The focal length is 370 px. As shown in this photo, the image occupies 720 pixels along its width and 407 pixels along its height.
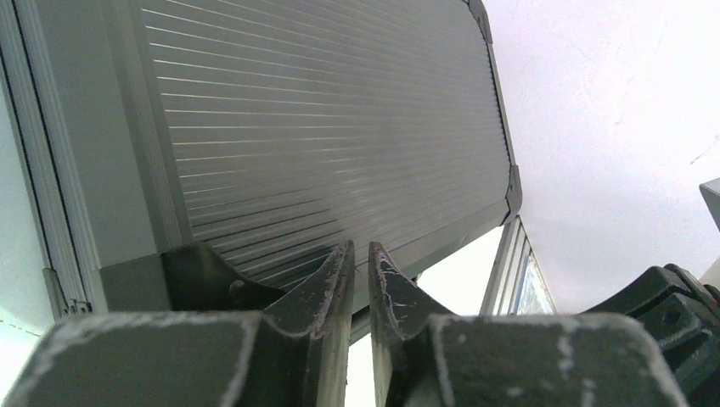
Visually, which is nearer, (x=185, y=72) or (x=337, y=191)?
(x=185, y=72)

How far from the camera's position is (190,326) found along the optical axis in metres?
0.033

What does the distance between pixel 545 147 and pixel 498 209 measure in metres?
0.283

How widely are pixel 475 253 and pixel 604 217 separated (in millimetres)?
243

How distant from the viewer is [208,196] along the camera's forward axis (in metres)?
0.115

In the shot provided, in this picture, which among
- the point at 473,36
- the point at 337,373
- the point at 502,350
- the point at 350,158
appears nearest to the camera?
the point at 502,350

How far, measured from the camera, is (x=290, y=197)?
0.455 ft

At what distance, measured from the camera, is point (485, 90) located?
303 millimetres

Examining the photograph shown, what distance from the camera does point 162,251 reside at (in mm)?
100

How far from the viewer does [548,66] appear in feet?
1.482

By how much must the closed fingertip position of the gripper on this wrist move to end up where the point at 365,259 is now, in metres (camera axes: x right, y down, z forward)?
(0.003, 0.007, 0.015)

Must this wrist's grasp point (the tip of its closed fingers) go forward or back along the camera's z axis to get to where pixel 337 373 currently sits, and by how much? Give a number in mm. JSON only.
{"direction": "back", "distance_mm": 64}

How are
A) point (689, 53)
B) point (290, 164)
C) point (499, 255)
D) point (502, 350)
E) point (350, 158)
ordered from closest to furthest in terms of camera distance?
point (502, 350)
point (290, 164)
point (350, 158)
point (689, 53)
point (499, 255)

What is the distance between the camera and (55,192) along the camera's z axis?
0.314ft

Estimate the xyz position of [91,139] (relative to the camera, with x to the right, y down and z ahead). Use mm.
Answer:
(-69, -17, 93)

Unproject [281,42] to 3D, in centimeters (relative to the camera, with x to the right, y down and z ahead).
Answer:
(-3.2, -6.6, 14.7)

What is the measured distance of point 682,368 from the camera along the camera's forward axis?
0.149m

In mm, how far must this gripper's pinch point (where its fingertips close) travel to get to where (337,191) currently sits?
27

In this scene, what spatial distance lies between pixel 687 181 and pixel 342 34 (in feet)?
1.706

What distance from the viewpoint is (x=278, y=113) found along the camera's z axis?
14.1 cm

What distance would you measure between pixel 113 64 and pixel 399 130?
0.135 m

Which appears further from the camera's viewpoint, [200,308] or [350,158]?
[350,158]

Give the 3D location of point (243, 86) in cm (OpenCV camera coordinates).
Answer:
(-4.3, -4.3, 13.1)

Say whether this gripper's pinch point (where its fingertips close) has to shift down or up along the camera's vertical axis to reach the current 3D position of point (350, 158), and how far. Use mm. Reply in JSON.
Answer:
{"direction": "up", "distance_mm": 39}

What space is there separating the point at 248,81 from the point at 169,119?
0.034 metres

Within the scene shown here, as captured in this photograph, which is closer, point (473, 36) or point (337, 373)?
point (337, 373)

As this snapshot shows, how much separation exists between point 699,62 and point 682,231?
0.246m
